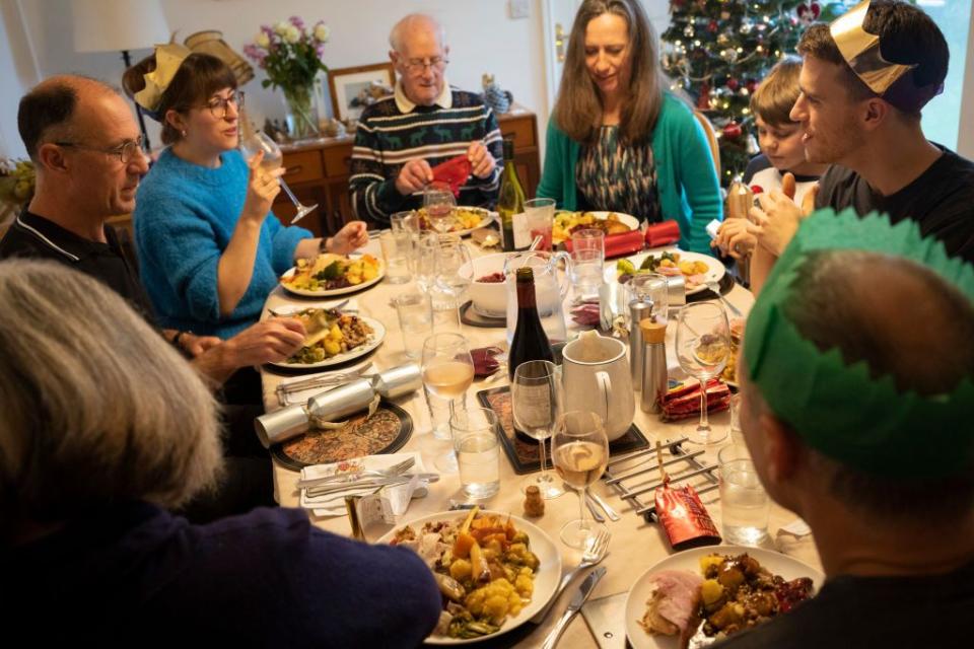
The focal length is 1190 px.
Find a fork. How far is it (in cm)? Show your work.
Pixel: (360, 475)
Opposite edges: (297, 485), (415, 462)
Size in pixels = sqrt((415 - 297)**2 + (485 - 462)**2) = 120 px
Actual size ~ 18.5 cm
Distance = focal length * actual size / size in pixels = 1190 * 18.5 / 120 = 183.5 cm
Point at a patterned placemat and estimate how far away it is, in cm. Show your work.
Pixel: (528, 444)
Opposite edges: (477, 398), (647, 444)
Size in pixels = sqrt((647 - 477)**2 + (444 - 398)**2) = 176 px
Actual size ~ 27.8 cm
Distance = focal length * actual size / size in pixels = 1190 * 27.8 / 176 = 188.0 cm
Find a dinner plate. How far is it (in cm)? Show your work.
Pixel: (343, 355)
Opposite edges: (271, 363), (385, 338)
Size in pixels = sqrt((385 - 271)**2 + (363 - 338)**2) = 117 px
Actual size ~ 22.5 cm
Distance = focal length * actual size / size in pixels = 1190 * 22.5 / 117 = 228.8 cm
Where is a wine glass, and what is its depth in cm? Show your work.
Pixel: (703, 355)
Opposite edges: (702, 302), (705, 443)
Size in pixels = sqrt((705 - 702)**2 + (443 - 302)**2) = 141 px
Actual size ~ 22.1 cm
Distance = focal length * actual size / size in pixels = 1190 * 22.1 / 141 = 186.5 cm
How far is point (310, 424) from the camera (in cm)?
199.0
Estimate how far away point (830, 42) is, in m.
2.186
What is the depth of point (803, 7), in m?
4.064
